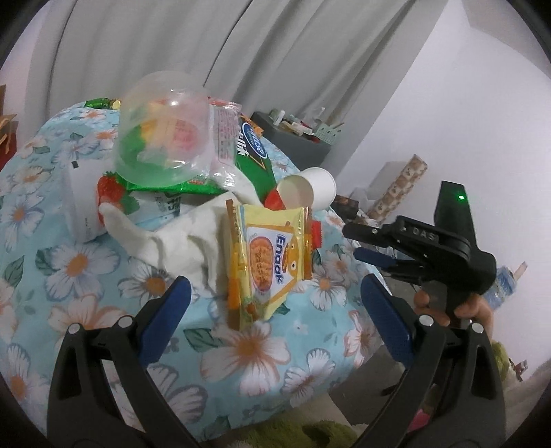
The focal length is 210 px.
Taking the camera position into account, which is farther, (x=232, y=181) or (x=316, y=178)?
(x=316, y=178)

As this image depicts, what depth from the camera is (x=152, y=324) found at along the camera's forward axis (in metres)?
0.064

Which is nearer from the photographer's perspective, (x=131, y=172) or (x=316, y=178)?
(x=131, y=172)

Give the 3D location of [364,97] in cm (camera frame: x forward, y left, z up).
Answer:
(139.5, -69.9, 98.7)

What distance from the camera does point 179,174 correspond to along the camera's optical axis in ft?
0.464

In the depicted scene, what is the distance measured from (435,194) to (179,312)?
1.996m

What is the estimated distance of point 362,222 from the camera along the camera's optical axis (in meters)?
1.591

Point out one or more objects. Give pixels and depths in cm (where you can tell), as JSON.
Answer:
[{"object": "yellow snack packet", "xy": [272, 262], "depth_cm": 18.3}, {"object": "crumpled white tissue", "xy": [179, 241], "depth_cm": 13.9}, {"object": "rolled mat", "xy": [403, 183], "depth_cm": 154.4}, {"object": "clear plastic dome", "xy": [165, 138]}, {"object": "green crisp bag", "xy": [248, 152], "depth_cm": 24.6}, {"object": "white paper cup", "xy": [310, 190], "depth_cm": 26.1}]

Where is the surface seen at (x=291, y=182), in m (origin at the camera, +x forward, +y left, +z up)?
(0.272, -0.018, 0.048)

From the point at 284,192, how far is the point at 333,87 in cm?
160.8

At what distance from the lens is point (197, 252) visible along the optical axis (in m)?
0.148

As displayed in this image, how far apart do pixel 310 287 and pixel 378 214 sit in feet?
5.745

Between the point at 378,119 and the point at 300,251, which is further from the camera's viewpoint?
the point at 378,119

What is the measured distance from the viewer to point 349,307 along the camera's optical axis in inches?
8.77

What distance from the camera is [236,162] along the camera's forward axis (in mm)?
216

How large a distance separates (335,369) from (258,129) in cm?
46.1

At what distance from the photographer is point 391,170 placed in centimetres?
181.9

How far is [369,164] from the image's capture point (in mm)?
1722
